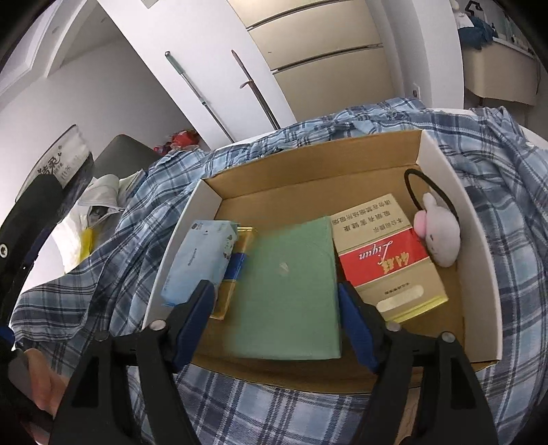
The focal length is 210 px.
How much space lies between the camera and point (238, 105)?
1.386 m

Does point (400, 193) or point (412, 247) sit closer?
point (412, 247)

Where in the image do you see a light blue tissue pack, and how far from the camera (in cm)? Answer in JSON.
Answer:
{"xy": [199, 260], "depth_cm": 14.5}

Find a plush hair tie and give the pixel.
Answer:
(438, 236)

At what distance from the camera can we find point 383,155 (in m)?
0.165

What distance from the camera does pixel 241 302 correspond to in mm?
140

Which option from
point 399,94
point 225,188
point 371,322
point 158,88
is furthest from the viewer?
point 158,88

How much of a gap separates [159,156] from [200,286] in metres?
1.131

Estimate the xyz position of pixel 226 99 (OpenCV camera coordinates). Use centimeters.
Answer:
(-35.5, -97.4, 134.6)

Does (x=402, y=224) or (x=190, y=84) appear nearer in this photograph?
(x=402, y=224)

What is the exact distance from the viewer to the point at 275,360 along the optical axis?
125 mm

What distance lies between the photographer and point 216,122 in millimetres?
1516

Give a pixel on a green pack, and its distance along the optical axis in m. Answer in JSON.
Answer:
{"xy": [291, 274], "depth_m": 0.132}

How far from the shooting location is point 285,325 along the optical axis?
0.358 ft

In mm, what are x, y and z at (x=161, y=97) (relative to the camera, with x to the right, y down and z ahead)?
(-1725, -2030, 2452)

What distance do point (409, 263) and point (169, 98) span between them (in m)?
3.679

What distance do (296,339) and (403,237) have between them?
89 mm

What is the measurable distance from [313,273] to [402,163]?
5.42 inches

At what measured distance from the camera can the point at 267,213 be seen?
0.684 ft

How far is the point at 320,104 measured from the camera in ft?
2.816

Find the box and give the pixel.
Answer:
(466, 240)
